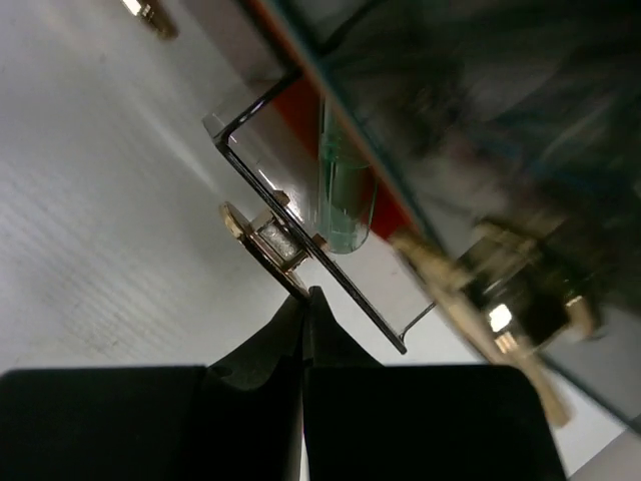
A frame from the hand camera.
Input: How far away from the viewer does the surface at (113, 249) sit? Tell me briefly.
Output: About 14.7 cm from the camera.
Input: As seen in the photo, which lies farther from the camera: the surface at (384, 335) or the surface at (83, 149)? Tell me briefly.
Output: The surface at (384, 335), I'd say.
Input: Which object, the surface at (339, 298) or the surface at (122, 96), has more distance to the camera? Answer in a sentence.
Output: The surface at (339, 298) is farther.
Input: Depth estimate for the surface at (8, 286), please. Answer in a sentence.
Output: The depth is 13.9 cm.
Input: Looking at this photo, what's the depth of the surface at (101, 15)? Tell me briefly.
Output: 12.2 cm from the camera.
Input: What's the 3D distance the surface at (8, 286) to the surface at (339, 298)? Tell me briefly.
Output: Straight line: 13.0 cm.
